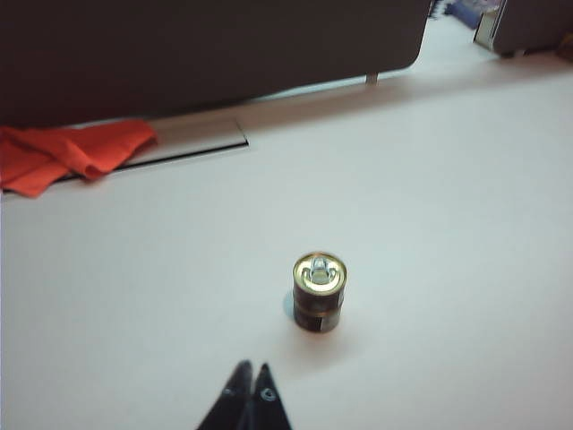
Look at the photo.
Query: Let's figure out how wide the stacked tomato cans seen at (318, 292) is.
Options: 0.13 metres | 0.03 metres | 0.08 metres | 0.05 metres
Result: 0.05 metres
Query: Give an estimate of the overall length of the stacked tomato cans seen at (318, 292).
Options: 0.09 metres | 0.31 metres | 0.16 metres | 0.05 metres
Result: 0.09 metres
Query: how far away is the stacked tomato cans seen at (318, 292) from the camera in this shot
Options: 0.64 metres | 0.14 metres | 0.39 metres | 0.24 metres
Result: 0.39 metres
